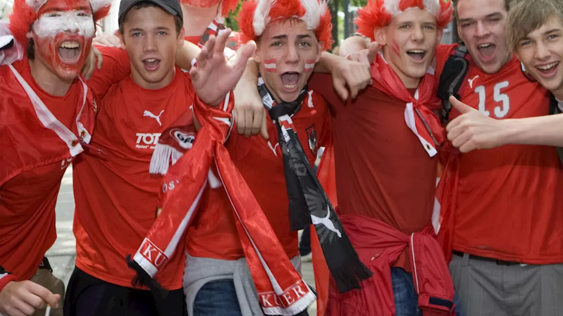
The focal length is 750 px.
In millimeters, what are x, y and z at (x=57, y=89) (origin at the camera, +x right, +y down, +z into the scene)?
(-1037, -318, 3422)

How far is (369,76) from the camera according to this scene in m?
3.55

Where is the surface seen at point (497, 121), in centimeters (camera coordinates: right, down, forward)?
(92, -16, 322)

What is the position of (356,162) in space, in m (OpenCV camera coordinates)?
(0.37, 0.02, 3.70)

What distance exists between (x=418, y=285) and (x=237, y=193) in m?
1.00

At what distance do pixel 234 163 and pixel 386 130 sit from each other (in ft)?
2.66

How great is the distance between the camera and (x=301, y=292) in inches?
122

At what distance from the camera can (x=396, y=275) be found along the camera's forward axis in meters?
3.57

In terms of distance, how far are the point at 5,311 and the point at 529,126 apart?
2303 mm

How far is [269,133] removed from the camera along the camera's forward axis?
346cm

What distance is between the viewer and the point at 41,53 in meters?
3.34

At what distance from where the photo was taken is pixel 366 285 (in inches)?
139

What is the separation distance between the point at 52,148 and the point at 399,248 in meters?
1.68

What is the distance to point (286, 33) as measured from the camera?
11.6 feet

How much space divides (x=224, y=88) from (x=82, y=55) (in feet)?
2.56

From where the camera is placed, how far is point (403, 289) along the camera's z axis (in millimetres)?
3547

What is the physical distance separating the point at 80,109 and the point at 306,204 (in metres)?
1.14

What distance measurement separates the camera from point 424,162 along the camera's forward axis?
3659mm
